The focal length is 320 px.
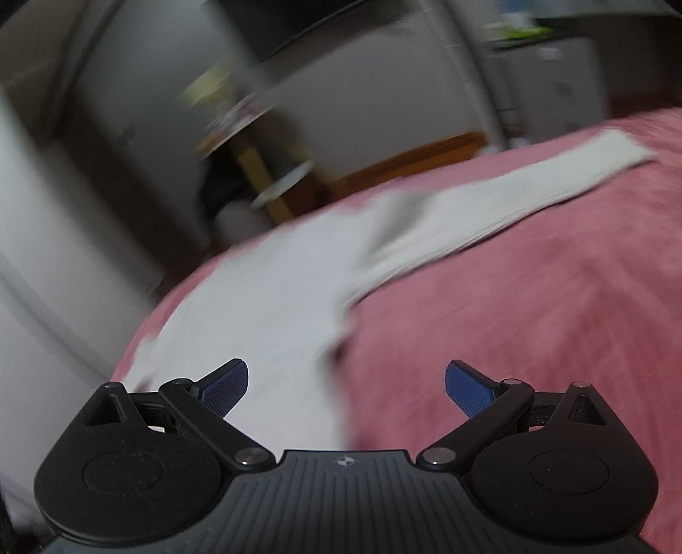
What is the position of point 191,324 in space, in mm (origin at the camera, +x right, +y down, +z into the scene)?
(-273, 63, 516)

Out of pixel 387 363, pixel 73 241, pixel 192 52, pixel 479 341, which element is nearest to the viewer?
pixel 479 341

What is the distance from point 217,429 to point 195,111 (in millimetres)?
2202

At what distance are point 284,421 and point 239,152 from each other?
169.0 cm

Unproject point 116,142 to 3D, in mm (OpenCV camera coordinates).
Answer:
(-1855, -1187, 1876)

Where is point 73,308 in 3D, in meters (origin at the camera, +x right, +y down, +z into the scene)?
(-1.210, 0.085, 1.030)

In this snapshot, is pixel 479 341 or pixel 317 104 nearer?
pixel 479 341

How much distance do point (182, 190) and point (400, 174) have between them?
165.1 cm

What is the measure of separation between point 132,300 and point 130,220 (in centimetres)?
169.4

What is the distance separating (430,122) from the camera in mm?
1509

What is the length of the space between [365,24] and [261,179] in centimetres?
102.7

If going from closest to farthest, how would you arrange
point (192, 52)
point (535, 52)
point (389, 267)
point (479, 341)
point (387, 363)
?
point (479, 341) < point (387, 363) < point (389, 267) < point (535, 52) < point (192, 52)

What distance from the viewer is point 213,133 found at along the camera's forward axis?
140.3 centimetres

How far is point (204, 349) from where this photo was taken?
17.20 inches

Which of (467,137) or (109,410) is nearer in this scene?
(109,410)

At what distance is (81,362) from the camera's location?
3.311ft

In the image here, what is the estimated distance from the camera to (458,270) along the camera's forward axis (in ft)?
0.931

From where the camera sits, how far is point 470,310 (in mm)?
248

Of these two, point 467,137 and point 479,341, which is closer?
point 479,341

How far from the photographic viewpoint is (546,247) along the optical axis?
23.5 cm

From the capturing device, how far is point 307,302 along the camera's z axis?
0.372 meters

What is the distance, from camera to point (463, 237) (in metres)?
0.301

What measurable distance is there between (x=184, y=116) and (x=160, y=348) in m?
1.868
